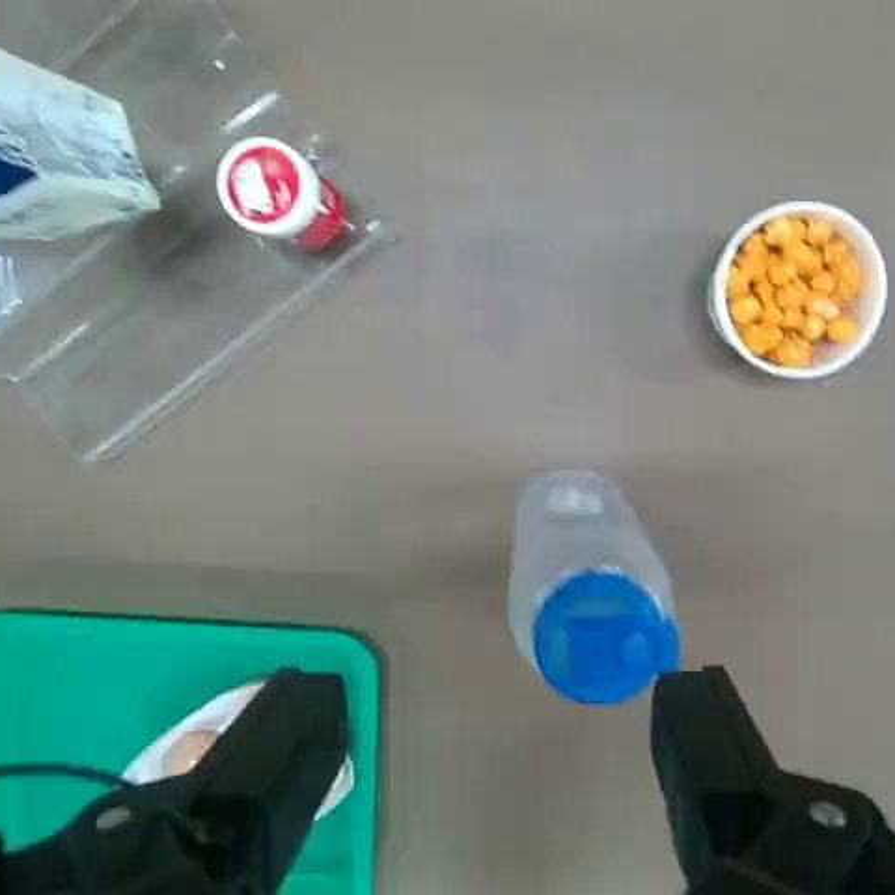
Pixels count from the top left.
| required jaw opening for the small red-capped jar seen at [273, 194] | 2 inches |
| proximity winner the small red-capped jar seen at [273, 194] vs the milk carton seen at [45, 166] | the milk carton |
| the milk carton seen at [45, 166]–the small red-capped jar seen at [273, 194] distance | 4 inches |
